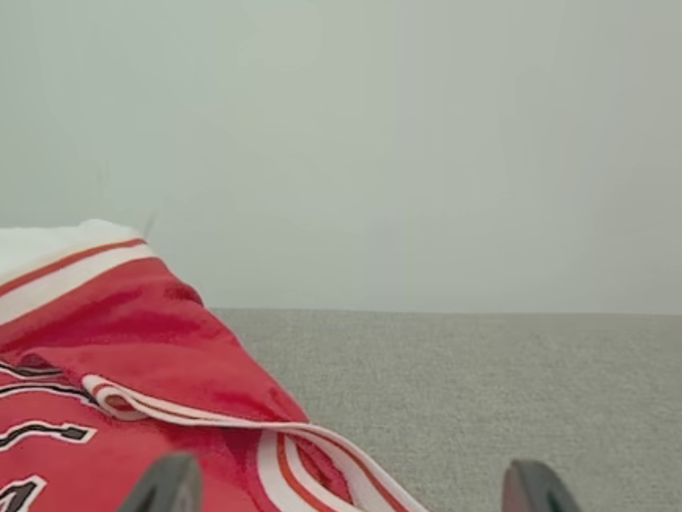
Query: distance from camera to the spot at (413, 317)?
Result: 44.1 centimetres
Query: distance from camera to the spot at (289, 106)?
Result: 60.0 centimetres
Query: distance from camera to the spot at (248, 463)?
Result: 25.2 centimetres
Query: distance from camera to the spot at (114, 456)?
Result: 23.7 centimetres
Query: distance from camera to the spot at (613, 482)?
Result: 28.2 centimetres
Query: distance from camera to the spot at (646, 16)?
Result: 58.6 centimetres
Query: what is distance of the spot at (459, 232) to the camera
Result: 63.1 centimetres
